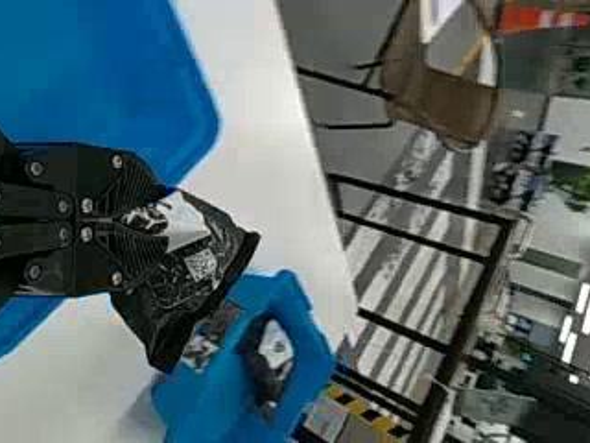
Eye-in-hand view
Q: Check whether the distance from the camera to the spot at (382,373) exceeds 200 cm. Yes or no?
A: yes
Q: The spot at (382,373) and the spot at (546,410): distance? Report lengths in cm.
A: ~303.7 cm
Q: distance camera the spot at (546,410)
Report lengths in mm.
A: ~1646 mm
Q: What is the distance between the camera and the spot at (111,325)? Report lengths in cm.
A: ~38.7 cm
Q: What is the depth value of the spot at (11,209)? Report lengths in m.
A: ~0.120 m
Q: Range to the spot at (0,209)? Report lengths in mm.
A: ~116 mm
